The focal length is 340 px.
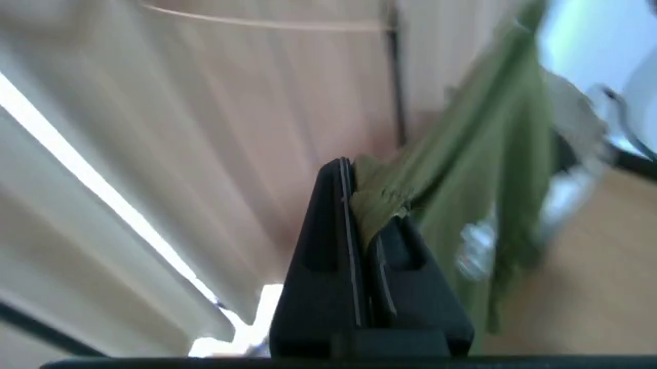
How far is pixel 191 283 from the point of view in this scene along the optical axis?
0.858 meters

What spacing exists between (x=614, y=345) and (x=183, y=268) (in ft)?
3.566

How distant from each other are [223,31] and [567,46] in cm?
118.7

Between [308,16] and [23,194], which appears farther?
[308,16]

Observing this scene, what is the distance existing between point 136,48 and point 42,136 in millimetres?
196

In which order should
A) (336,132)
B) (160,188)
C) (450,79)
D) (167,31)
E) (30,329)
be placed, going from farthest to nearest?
(450,79) → (336,132) → (160,188) → (167,31) → (30,329)

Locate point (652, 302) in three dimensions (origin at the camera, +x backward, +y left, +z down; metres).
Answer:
(-0.872, -0.862, 0.319)

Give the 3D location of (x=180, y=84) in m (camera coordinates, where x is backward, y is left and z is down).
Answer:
(-0.597, 0.257, -0.174)

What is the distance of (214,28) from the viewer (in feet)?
1.981

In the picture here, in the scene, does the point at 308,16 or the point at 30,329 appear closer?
the point at 30,329

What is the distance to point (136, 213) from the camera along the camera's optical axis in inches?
25.99

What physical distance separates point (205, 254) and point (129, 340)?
11.51 inches

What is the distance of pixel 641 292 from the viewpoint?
89.2 cm

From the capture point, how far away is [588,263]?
0.965 metres

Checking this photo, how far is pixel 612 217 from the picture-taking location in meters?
1.052

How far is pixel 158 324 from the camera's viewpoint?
911mm

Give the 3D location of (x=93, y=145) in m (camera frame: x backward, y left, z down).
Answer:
(-0.551, 0.380, -0.061)

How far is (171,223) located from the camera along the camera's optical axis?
2.410 feet

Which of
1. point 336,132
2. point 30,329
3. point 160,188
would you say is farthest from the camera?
point 336,132

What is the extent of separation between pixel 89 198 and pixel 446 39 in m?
0.994

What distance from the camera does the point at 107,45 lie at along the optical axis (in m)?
0.519

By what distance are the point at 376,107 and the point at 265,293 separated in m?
0.686

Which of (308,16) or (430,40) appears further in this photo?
(430,40)
